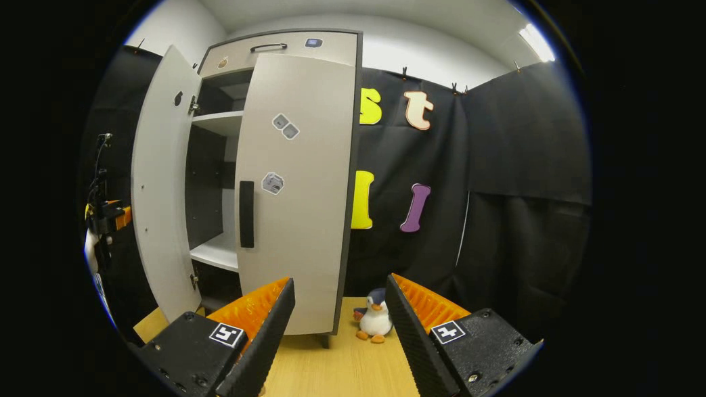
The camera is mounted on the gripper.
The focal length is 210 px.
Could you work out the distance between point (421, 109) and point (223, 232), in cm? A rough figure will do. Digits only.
116
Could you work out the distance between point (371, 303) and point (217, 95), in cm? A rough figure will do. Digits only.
94
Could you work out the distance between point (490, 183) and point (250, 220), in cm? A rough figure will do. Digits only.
109
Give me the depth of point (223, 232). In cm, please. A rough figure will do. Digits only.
64
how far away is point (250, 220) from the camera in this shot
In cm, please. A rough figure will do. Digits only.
40
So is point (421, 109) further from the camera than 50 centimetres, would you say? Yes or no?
Yes.
